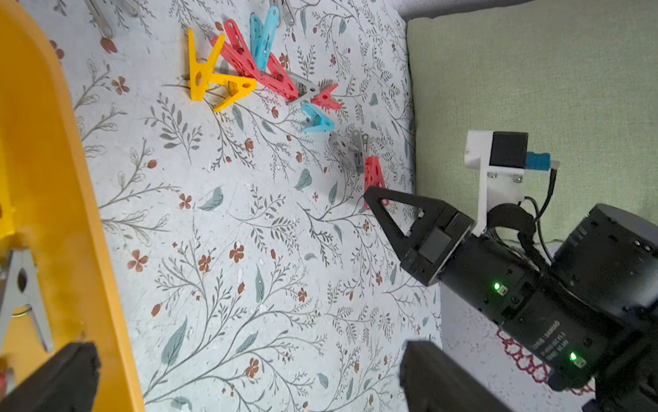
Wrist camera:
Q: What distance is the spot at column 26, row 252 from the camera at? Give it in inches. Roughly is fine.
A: 6
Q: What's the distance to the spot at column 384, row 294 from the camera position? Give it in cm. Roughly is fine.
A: 54
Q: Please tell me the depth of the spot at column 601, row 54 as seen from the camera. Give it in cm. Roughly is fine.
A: 57
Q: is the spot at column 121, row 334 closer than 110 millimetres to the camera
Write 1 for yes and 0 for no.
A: 0
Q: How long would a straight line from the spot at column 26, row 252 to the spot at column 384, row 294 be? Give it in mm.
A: 464
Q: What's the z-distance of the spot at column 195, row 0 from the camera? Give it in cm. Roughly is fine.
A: 26
